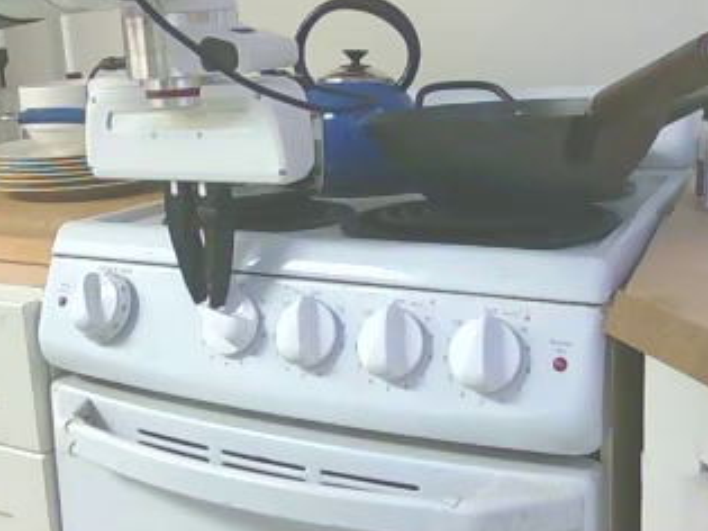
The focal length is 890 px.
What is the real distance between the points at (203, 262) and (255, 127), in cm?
12.3
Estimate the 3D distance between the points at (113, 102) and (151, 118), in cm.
3.8
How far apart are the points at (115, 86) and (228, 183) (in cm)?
11.8
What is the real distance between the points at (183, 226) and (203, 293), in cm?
5.4
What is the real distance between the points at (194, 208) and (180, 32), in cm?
13.6
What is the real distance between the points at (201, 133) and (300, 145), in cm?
7.8
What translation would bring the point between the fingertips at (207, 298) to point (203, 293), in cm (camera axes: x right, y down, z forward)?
-0.2, -0.5, -1.3
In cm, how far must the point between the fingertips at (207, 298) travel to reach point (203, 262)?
3.5
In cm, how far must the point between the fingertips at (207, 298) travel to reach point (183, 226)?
6.1
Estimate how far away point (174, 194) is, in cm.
68.4
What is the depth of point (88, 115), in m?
0.71
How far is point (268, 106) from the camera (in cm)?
61.0
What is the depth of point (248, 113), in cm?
63.0
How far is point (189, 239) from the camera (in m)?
0.68
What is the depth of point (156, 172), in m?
0.68
